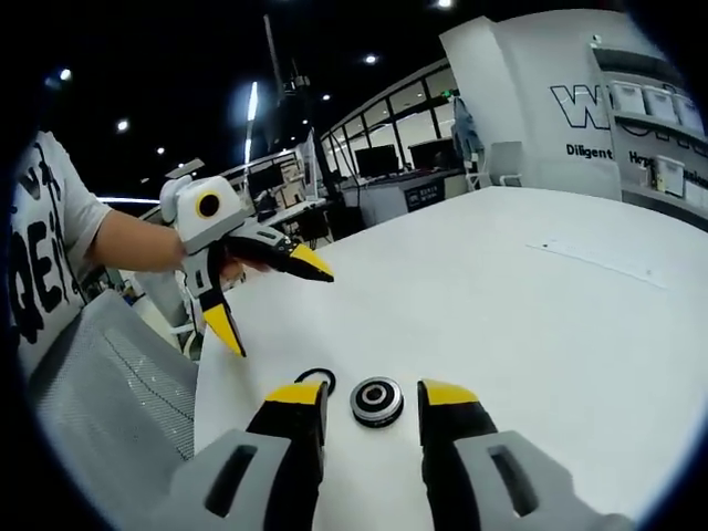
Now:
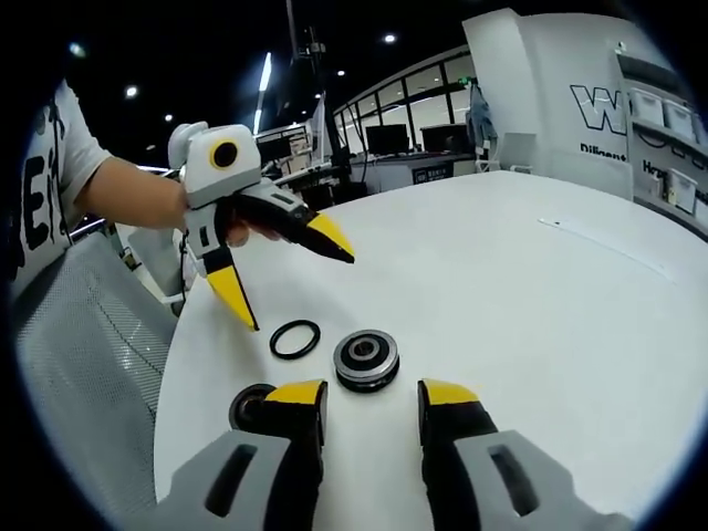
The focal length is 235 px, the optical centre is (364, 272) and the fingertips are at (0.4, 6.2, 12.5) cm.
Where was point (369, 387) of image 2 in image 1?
[379, 423]
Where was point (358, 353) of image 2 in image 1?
[370, 398]
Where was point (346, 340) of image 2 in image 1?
[360, 386]
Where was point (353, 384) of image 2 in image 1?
[366, 422]
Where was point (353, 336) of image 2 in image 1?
[365, 383]
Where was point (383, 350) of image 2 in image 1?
[389, 393]
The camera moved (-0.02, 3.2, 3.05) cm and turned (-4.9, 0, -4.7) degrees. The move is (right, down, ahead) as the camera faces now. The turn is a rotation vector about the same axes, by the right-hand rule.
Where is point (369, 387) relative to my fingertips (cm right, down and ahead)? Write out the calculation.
In image 1: (379, 423)
Lens distortion: too large to triangulate
Depth by eye ≈ 13.2 cm
Right of the camera ≈ 0.3 cm
Down from the camera ≈ 7.0 cm
Offset = (right, down, depth) - fingertips = (0.3, 7.0, 13.2) - (0.4, 6.2, 12.5) = (-0.1, 0.8, 0.7) cm
Would the fingertips close on that exact spot? maybe
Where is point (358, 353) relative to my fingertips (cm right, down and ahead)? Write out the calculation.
In image 1: (370, 398)
Lens distortion: too large to triangulate
Depth by eye ≈ 14.4 cm
Right of the camera = (x - centre x) * depth / focal length = (358 - 364) * 14.4 / 235 = -0.4 cm
Down from the camera = (y - centre y) * depth / focal length = (353 - 272) * 14.4 / 235 = 5.0 cm
Offset = (right, down, depth) - fingertips = (-0.4, 5.0, 14.4) - (0.4, 6.2, 12.5) = (-0.8, -1.2, 1.9) cm
Would the fingertips close on that exact spot? no
